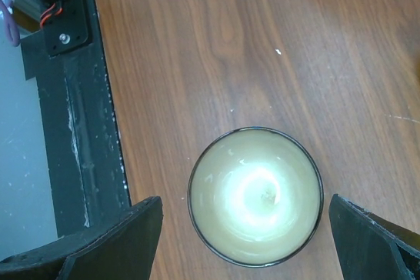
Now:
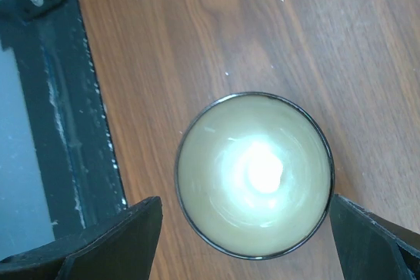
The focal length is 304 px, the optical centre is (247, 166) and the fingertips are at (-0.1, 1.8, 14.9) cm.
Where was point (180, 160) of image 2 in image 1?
[193, 180]
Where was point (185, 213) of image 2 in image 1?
[195, 226]
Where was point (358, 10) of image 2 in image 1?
[340, 66]
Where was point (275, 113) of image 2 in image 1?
[275, 145]
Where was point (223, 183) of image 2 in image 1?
[228, 202]
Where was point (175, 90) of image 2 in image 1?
[185, 122]
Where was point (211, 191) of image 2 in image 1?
[218, 208]
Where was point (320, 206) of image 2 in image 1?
[310, 223]
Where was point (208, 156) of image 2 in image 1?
[216, 179]
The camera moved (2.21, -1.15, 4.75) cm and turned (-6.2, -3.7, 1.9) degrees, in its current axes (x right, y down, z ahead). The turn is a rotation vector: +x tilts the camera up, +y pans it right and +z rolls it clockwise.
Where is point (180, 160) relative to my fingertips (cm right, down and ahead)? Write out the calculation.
In image 1: (193, 180)
Lens distortion: small
With the camera's turn undone = (193, 180) rotated by (6.2, 3.7, -1.9) degrees = (213, 149)
Disparity in x = 213 - 180 = 33 px
Pixels from centre = 213 - 247 = -34 px
Depth = (focal length × move right - pixels from centre × move ahead) / disparity = (304 × 2.21 - (-34) × 4.75) / 33 = (671.84 - (-161.5)) / 33 = 833.34 / 33 = 25.3 cm
Right of the camera = (x - centre x) × depth / focal length = (180 - 247) × 25.3 / 304 = -5.6 cm
Down from the camera = (y - centre y) × depth / focal length = (160 - 166) × 25.3 / 304 = -0.5 cm
Offset = (right, down, depth) - fingertips = (-5.6, -0.5, 25.3) - (-0.1, 1.8, 14.9) = (-5.5, -2.3, 10.4) cm
Between the fingers? no
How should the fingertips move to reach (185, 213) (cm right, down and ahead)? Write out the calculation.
In image 1: (195, 226)
Lens distortion: small
With the camera's turn undone = (195, 226) rotated by (6.2, 3.7, -1.9) degrees = (217, 193)
Disparity in x = 217 - 185 = 32 px
Pixels from centre = 217 - 247 = -30 px
Depth = (focal length × move right - pixels from centre × move ahead) / disparity = (304 × 2.21 - (-30) × 4.75) / 32 = (671.84 - (-142.5)) / 32 = 814.34 / 32 = 25.4 cm
Right of the camera = (x - centre x) × depth / focal length = (185 - 247) × 25.4 / 304 = -5.2 cm
Down from the camera = (y - centre y) × depth / focal length = (213 - 166) × 25.4 / 304 = 3.9 cm
Offset = (right, down, depth) - fingertips = (-5.2, 3.9, 25.4) - (-0.1, 1.8, 14.9) = (-5.1, 2.1, 10.5) cm
Between the fingers? no
